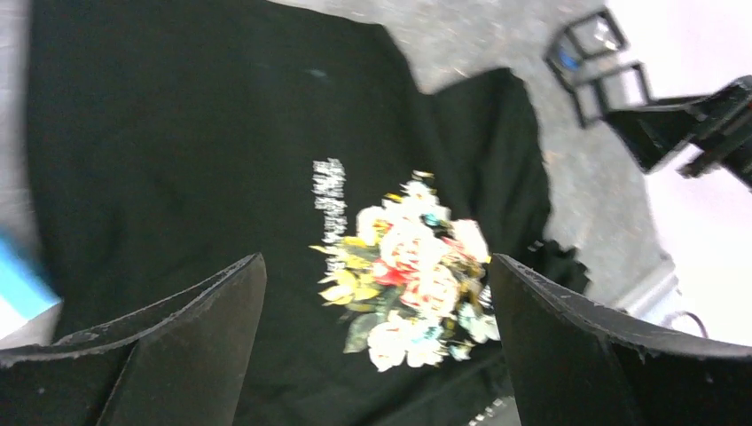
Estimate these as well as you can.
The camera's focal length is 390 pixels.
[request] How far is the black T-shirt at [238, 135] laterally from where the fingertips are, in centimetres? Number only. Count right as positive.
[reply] -12.3
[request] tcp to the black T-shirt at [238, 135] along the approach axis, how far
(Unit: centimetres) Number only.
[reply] 18.8
